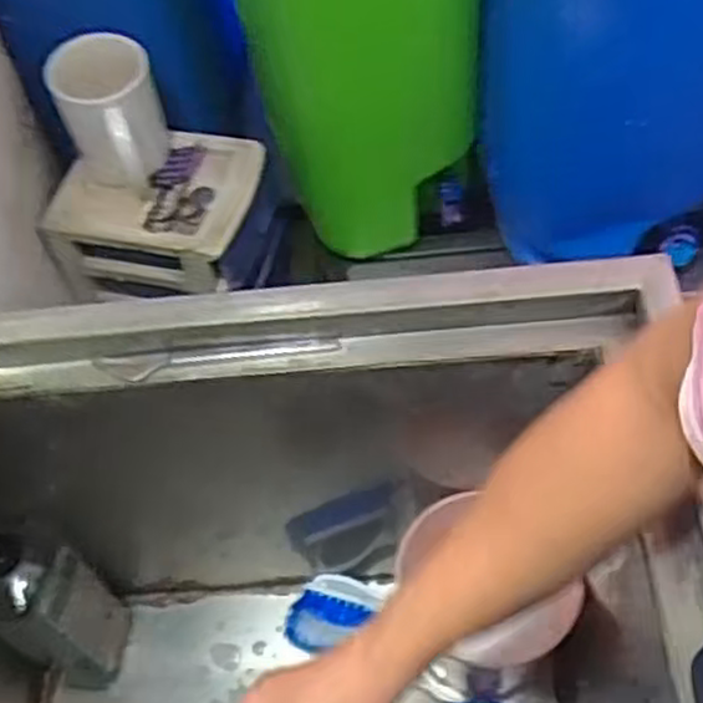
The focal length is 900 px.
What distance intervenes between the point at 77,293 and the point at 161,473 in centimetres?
23.6

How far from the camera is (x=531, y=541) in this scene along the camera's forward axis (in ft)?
1.434

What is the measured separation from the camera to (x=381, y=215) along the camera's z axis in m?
0.894

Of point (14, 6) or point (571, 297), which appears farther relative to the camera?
point (14, 6)

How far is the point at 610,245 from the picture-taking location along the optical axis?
819 mm

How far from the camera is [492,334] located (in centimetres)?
60.6

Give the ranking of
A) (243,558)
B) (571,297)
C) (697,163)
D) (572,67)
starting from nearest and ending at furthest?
(571,297) → (572,67) → (697,163) → (243,558)

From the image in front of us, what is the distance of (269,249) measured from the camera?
0.819 m

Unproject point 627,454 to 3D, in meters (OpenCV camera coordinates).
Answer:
(0.132, 0.050, 0.426)

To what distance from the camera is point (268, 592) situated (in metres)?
0.907

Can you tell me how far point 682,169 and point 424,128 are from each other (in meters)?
0.222

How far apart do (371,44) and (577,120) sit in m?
0.172

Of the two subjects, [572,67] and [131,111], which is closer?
[572,67]

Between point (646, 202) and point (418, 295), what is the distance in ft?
0.987

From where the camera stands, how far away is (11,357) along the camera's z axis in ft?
2.047

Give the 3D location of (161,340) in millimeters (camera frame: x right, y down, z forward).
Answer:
(-128, -6, 613)

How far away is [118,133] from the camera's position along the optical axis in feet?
2.465

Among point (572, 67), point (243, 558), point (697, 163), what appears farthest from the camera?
point (243, 558)

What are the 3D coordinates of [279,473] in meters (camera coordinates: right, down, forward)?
(-0.080, 0.138, 0.996)

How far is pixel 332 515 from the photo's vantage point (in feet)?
2.936

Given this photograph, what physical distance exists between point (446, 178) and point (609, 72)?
0.224 meters

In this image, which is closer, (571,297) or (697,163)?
(571,297)

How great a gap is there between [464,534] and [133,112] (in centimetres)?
51.3
